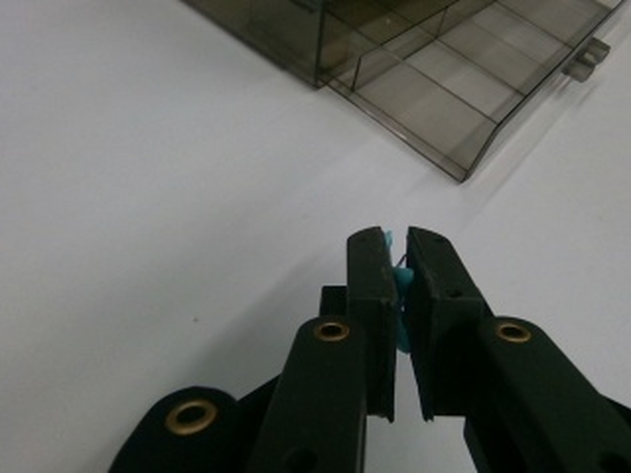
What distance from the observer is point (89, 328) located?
0.130 meters

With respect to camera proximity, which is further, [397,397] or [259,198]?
[259,198]

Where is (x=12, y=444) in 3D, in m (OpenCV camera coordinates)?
(-0.074, 0.051, 0.113)

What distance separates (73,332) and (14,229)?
43 millimetres

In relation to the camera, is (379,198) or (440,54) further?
(440,54)

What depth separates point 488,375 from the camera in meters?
0.064

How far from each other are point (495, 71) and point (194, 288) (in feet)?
0.619

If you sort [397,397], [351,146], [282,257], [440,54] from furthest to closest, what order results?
[440,54] > [351,146] > [282,257] > [397,397]

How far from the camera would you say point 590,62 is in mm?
200

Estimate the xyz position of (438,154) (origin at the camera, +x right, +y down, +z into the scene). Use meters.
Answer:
(0.053, -0.035, 0.178)

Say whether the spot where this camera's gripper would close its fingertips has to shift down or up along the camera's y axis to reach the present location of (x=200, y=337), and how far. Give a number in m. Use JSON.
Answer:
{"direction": "down", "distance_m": 0.023}

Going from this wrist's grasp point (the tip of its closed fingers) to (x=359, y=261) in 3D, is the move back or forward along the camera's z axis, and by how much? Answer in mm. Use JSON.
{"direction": "back", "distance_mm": 24}

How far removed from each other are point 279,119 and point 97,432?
12.8 centimetres

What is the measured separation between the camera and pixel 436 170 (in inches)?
6.99

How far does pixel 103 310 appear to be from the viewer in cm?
13.3

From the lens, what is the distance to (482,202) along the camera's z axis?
0.171 m

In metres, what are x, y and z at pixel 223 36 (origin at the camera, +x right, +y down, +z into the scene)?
(-0.044, -0.097, 0.211)

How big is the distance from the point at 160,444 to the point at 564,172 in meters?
0.196

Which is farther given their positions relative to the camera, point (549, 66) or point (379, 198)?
point (549, 66)

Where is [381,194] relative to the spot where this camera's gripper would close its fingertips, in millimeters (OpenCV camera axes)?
(6, -24, 56)

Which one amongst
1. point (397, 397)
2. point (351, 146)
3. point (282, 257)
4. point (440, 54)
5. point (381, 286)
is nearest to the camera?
point (381, 286)

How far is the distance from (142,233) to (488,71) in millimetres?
186

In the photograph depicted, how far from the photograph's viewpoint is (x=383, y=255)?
0.293 ft

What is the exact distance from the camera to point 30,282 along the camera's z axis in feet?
0.445

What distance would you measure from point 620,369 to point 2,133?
0.766ft

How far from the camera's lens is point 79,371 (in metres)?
0.123

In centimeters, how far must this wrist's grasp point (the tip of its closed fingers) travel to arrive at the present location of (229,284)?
5.6
